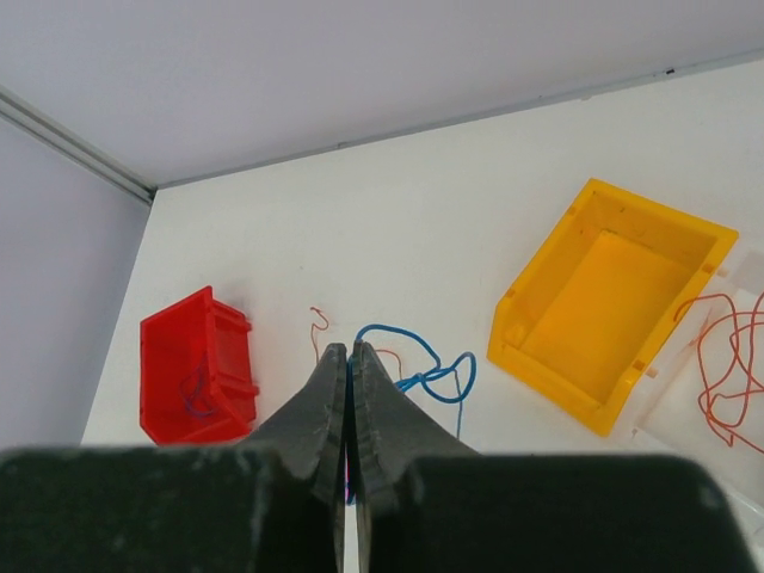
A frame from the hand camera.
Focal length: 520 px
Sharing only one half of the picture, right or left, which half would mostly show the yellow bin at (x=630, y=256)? right
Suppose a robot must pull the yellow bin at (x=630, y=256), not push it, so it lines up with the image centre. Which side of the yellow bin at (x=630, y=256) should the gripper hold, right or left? left
